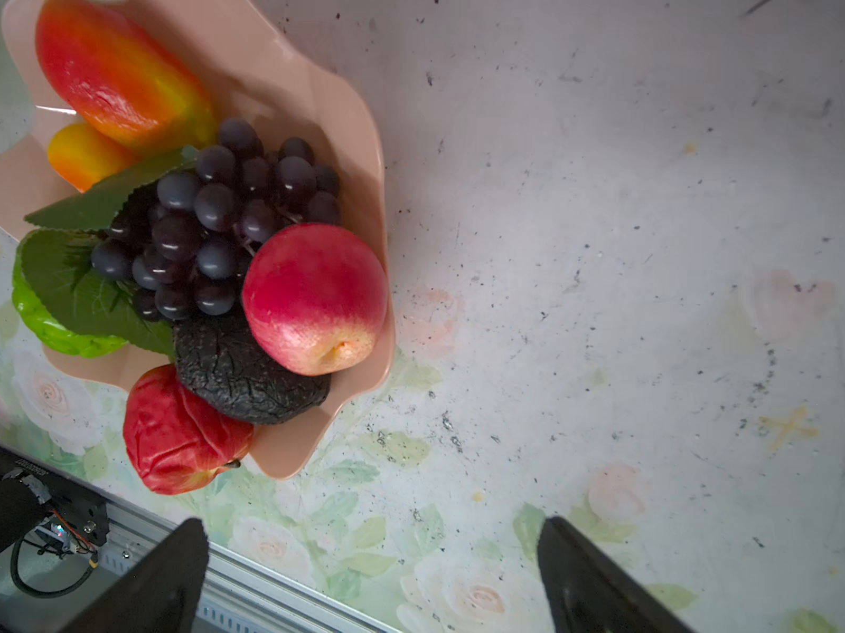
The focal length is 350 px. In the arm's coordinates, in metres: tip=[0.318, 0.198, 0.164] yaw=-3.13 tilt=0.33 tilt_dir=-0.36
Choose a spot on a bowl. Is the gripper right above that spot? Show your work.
Bowl: at (264, 84)
Where the gripper would land: (440, 337)
Offset right in the image ≈ -0.090 m
Offset up in the image ≈ 0.129 m
Image right, in the arm's axes = (cos(yaw), sin(yaw)) = (cos(-3.13), sin(-3.13)) = (-1.000, -0.012)
Image up, in the arm's axes = (-sin(yaw), cos(yaw)) = (0.012, -1.000)
Move = offset right × image right + offset up × image up = -0.090 × (-1.000, -0.012) + 0.129 × (0.012, -1.000) = (0.092, -0.128) m
Target = tip + move = (0.318, 0.198) + (0.092, -0.128) = (0.410, 0.070) m
Distance to move = √(0.092² + (-0.128)²) = 0.158 m
Lined up (within 0.02 m)? 0.158 ≥ 0.02, so no
